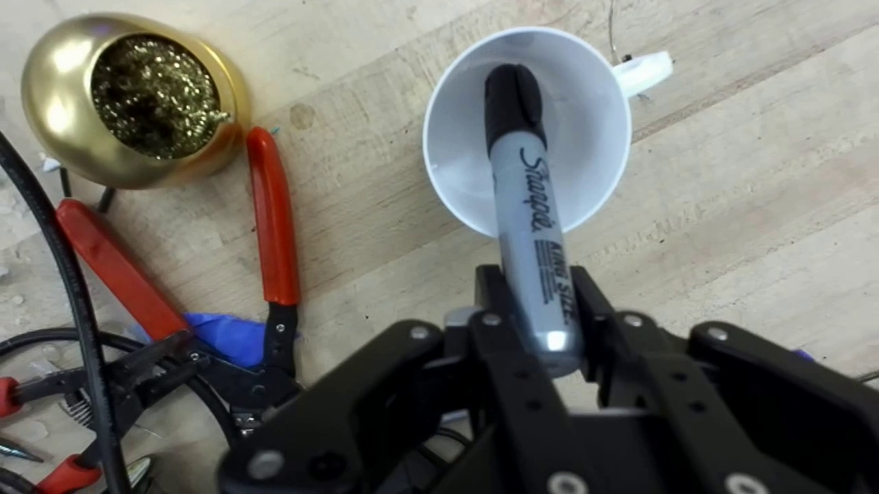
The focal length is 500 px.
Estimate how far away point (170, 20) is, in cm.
22.9
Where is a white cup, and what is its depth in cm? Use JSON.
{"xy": [590, 130], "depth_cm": 19.3}
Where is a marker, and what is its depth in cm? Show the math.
Position in the image: (532, 200)
Edges: (497, 226), (557, 215)
Size in the image = √((557 − 497)² + (226 − 215)²) = 61 px
True size ≈ 2.0 cm
Distance from the camera = focal length × true size ÷ size in the image = 500 × 2.0 ÷ 61 = 16.4 cm
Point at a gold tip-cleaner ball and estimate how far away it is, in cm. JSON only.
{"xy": [69, 103], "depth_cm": 17.2}
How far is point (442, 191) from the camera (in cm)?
18.0
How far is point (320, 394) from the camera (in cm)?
9.7
